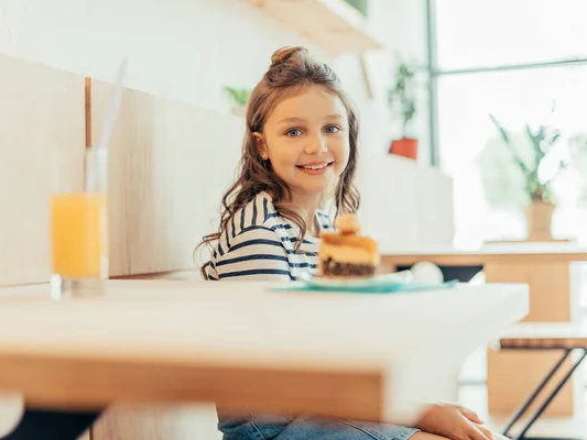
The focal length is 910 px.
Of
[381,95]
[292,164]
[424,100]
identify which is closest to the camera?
[292,164]

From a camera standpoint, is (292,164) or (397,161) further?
(397,161)

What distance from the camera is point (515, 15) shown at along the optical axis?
5725 millimetres

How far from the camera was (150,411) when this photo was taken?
5.77 ft

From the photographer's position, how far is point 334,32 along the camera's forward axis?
366 centimetres

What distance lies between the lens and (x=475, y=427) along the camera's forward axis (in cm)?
139

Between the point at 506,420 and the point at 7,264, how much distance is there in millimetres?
2496

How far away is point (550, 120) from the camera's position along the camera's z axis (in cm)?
547

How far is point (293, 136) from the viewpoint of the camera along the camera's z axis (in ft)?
5.82

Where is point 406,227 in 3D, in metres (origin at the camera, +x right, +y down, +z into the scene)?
(0.50, 0.03, 4.04)

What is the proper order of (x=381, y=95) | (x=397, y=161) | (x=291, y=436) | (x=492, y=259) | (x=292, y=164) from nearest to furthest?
(x=291, y=436)
(x=292, y=164)
(x=492, y=259)
(x=397, y=161)
(x=381, y=95)

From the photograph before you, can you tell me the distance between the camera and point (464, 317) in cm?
82

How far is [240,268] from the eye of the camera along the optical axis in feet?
4.94

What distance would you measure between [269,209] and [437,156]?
14.6 ft

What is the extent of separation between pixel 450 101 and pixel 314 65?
423cm

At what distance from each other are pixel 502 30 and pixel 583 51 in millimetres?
531

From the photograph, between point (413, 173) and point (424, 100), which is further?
point (424, 100)

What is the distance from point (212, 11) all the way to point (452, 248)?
4.27ft

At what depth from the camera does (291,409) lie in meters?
0.58

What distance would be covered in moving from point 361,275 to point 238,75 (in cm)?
200

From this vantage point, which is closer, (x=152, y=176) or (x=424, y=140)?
(x=152, y=176)

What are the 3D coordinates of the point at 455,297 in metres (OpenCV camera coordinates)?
(0.18, 0.09, 1.03)

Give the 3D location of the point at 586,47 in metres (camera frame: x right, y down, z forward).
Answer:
(1.77, -1.04, 5.54)
